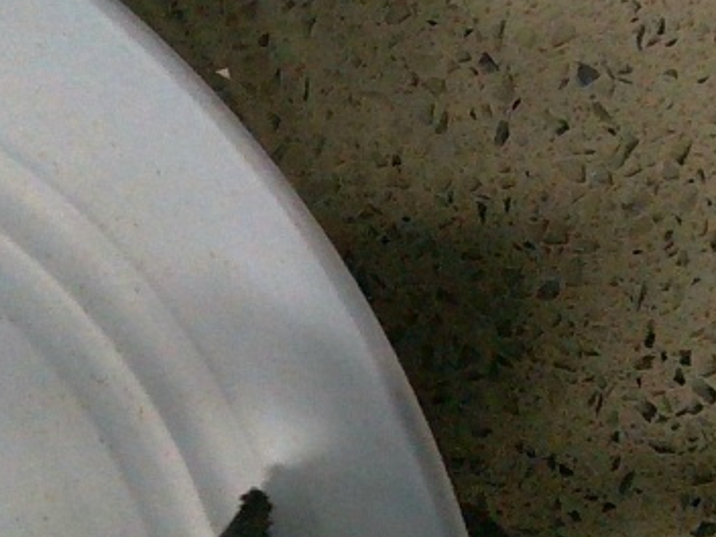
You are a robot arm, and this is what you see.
viewer distance to the spot at 401,161:
10.7 cm
distance the spot at 263,49 to the spot at 479,269:
4.0 cm
depth reading for the spot at 161,123:
8.2 cm
